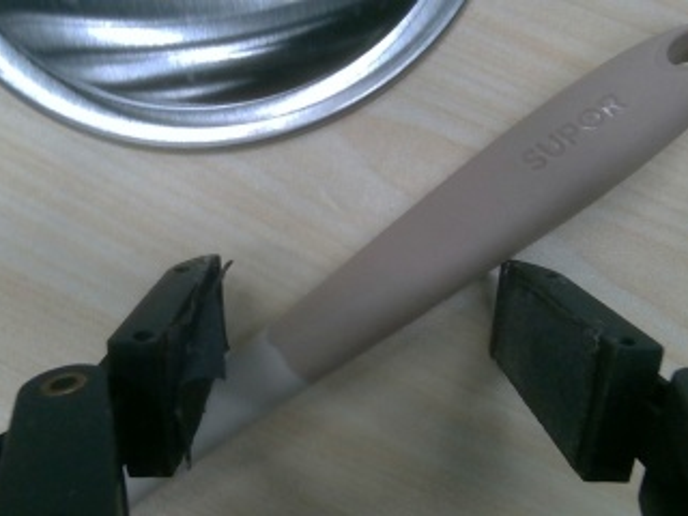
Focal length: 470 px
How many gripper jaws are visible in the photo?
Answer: Two jaws
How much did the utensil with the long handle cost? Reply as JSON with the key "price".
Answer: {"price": "can't tell from the photo"}
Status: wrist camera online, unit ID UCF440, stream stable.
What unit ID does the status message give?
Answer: The unit ID given is UCF440.
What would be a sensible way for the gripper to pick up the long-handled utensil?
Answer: Close the jaws across the narrow width of the handle and lift it gently.
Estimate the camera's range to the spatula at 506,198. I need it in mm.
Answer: 102
